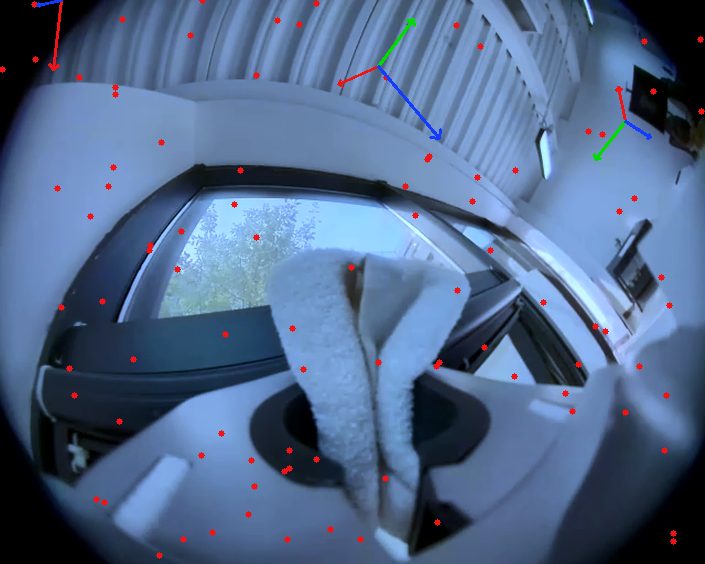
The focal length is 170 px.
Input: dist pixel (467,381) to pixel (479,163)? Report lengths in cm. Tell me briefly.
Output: Roughly 199.7 cm.
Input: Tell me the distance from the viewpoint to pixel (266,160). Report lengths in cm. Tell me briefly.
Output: Somewhere near 57.7 cm.
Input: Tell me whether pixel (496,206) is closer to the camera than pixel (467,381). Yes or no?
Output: no
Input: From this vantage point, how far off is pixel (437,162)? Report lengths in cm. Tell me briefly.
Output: 93.7 cm or so.
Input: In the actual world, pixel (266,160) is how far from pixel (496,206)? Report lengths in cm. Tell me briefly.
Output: I'd say 228.6 cm.
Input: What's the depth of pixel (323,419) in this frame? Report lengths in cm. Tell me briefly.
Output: The camera is 6.2 cm from pixel (323,419).
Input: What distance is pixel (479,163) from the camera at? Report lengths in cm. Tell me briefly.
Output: Looks like 120.2 cm.
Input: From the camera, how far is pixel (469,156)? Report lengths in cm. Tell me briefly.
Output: Roughly 112.4 cm.
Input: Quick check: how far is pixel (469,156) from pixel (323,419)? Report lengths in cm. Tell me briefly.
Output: I get 188.7 cm.
